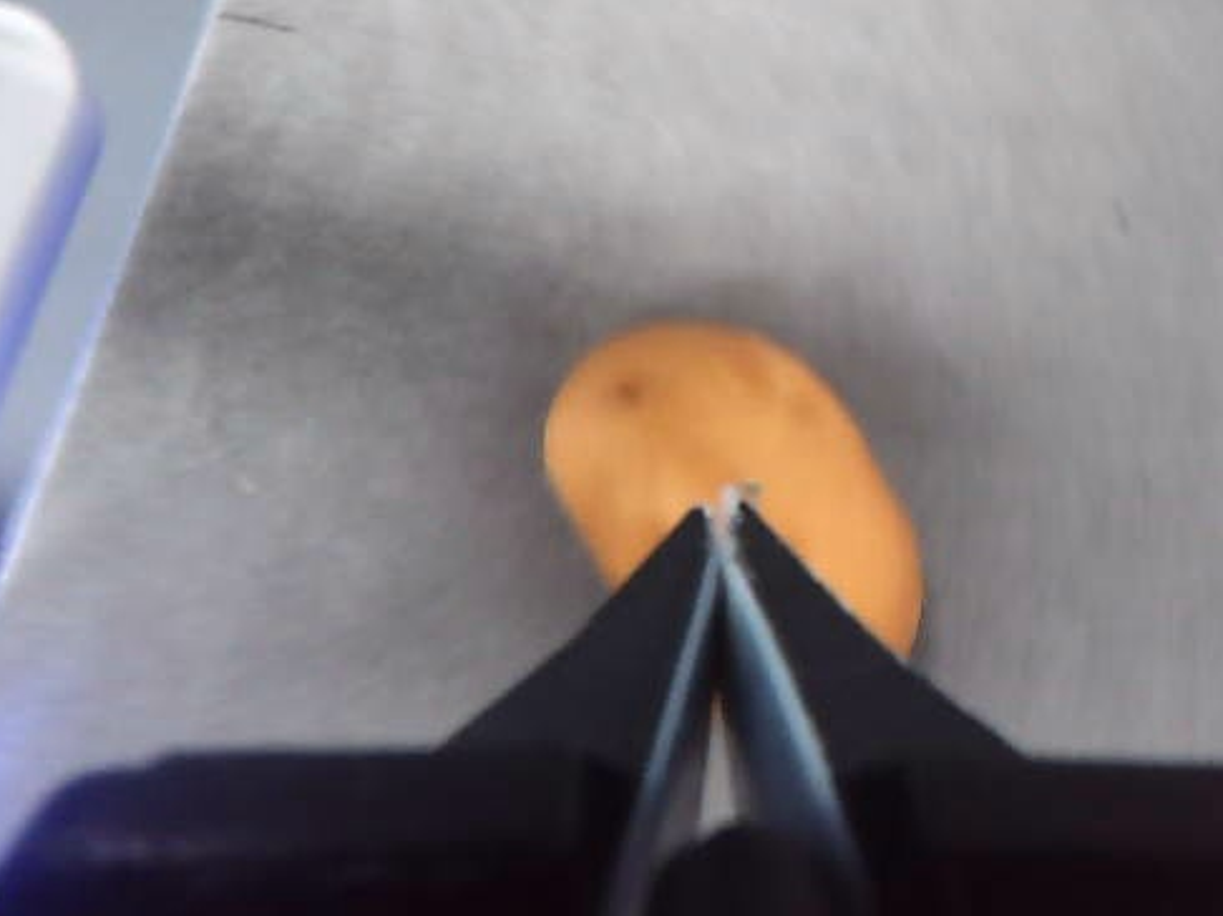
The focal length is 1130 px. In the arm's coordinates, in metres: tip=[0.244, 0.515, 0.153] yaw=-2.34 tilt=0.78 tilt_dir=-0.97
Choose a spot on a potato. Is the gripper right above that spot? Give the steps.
Potato: at (688, 431)
Going straight down, the gripper lands at: (605, 646)
Offset right in the picture ≈ 0.007 m
Offset up in the picture ≈ 0.035 m
Picture right, in the arm's axes = (cos(yaw), sin(yaw)) = (cos(-2.34), sin(-2.34)) = (-0.696, -0.718)
Picture up, in the arm's axes = (-sin(yaw), cos(yaw)) = (0.718, -0.696)
Move = offset right × picture right + offset up × picture up = 0.007 × (-0.696, -0.718) + 0.035 × (0.718, -0.696) = (0.020, -0.029) m
New position = tip + move = (0.244, 0.515) + (0.020, -0.029) = (0.264, 0.486) m
Length of the move = √(0.020² + (-0.029)²) = 0.035 m
Lined up (within 0.02 m)? 0.035 ≥ 0.02, so no
